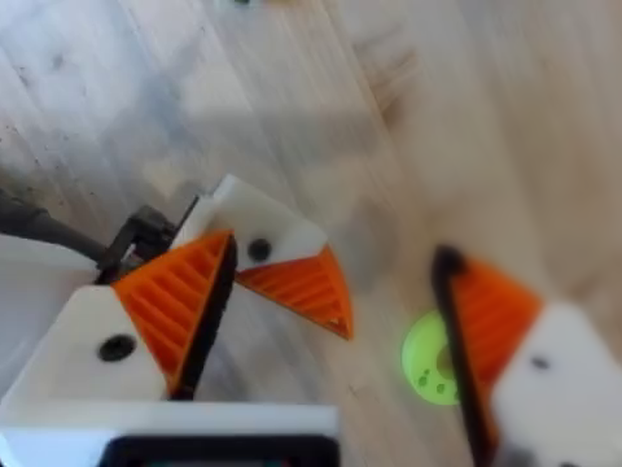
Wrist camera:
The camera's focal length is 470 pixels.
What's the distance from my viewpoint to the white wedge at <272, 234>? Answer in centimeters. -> About 20.8 cm
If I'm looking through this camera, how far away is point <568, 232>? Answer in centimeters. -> About 42.5 cm
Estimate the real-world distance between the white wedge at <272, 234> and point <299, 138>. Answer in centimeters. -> About 18.0 cm
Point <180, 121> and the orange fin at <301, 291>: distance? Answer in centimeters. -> About 19.4 cm
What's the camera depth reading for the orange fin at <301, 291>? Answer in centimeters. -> About 22.7 cm
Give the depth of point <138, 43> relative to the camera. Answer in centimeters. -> About 34.1 cm
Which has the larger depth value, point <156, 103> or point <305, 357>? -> Point <305, 357>
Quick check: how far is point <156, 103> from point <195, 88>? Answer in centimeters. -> About 3.0 cm
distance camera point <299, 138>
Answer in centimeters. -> About 37.2 cm
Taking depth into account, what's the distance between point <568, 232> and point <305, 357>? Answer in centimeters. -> About 26.2 cm
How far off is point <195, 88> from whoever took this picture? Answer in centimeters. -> About 35.3 cm
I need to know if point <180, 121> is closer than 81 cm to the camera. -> Yes
